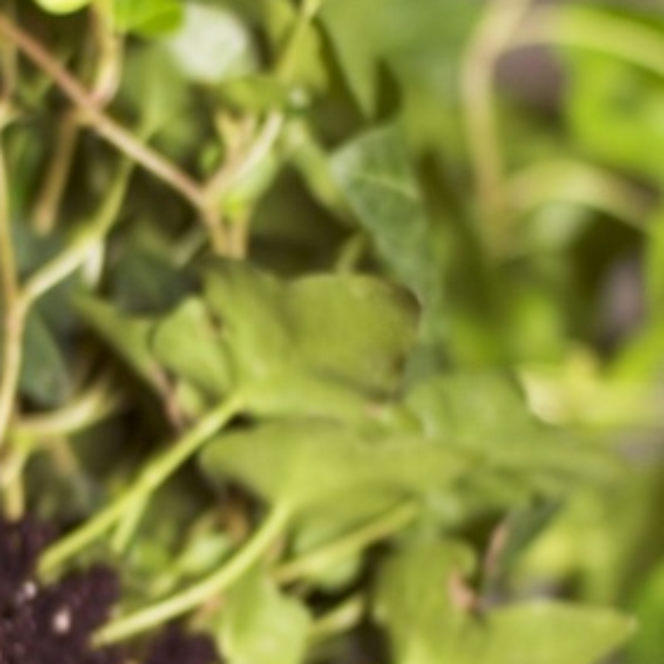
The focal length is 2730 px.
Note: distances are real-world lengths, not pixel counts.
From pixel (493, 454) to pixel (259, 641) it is 0.075 m.
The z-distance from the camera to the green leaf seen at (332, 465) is 0.653 m.
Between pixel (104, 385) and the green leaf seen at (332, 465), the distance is 0.081 m.
